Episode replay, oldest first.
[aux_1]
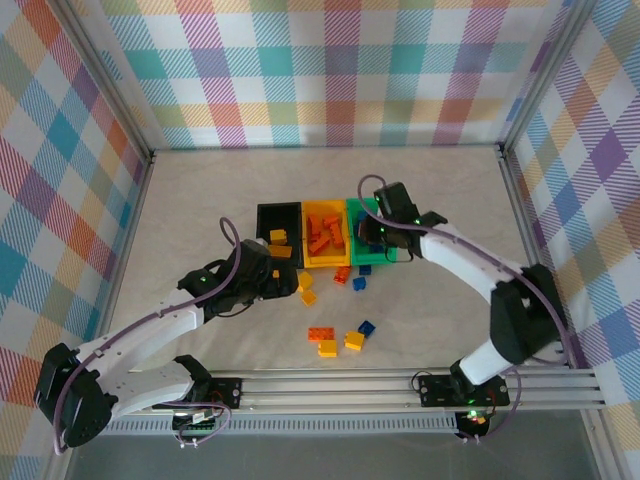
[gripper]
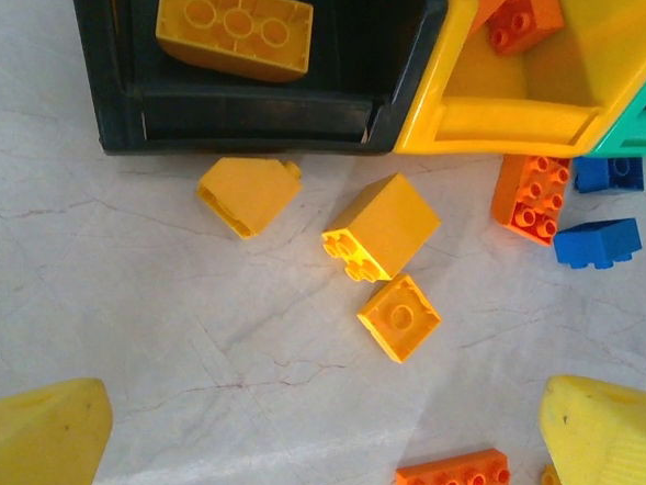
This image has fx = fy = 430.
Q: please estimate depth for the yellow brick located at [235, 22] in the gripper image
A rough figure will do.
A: I'd say 18 cm.
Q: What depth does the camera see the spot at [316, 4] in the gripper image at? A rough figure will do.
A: 22 cm, roughly.
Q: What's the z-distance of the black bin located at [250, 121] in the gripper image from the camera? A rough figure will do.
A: I'd estimate 17 cm.
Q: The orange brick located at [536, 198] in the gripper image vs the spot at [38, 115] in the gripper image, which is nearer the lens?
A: The closer one is the spot at [38, 115] in the gripper image.
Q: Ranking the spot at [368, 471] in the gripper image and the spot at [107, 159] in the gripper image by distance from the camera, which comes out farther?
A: The spot at [368, 471] in the gripper image, it's more distant.
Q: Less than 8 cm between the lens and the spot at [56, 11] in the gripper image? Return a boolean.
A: false
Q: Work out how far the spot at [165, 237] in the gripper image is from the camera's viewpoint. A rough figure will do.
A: I'd estimate 19 cm.
